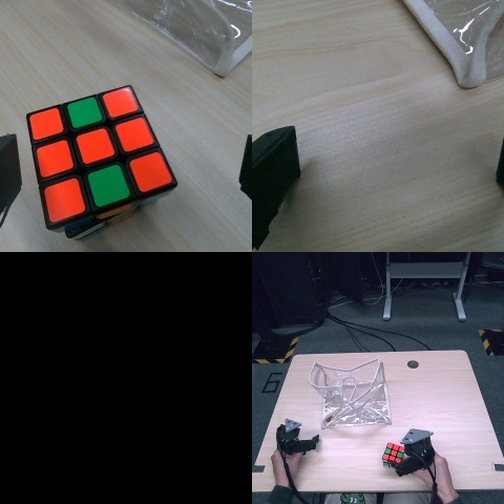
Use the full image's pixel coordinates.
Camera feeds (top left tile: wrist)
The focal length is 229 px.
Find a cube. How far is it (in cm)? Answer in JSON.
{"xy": [100, 157], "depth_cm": 10.2}
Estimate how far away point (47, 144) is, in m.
0.106
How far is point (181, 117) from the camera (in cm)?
17.5
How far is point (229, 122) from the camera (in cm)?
17.2
